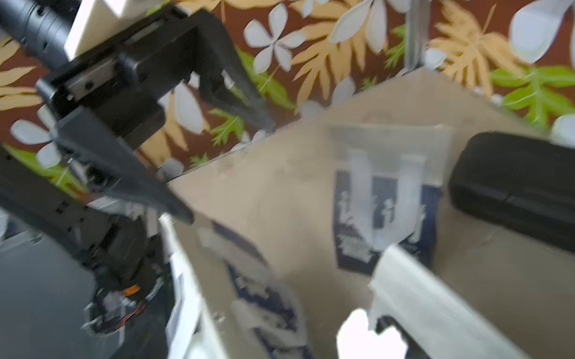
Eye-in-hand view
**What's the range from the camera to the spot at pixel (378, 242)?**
About 0.401 metres.

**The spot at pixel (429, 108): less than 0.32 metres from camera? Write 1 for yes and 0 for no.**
0

